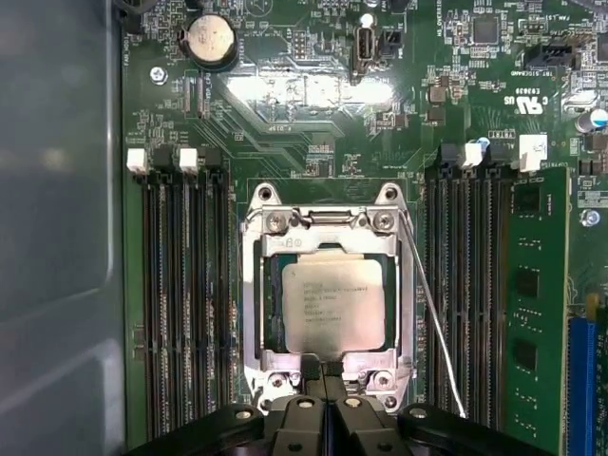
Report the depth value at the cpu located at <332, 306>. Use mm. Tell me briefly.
Estimated at 161 millimeters.
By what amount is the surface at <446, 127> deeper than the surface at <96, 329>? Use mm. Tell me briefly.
Around 23 millimeters deeper.
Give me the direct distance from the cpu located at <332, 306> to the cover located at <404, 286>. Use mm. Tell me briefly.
Best guess: 34 millimeters.
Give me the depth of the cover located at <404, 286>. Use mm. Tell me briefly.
167 millimeters or so.
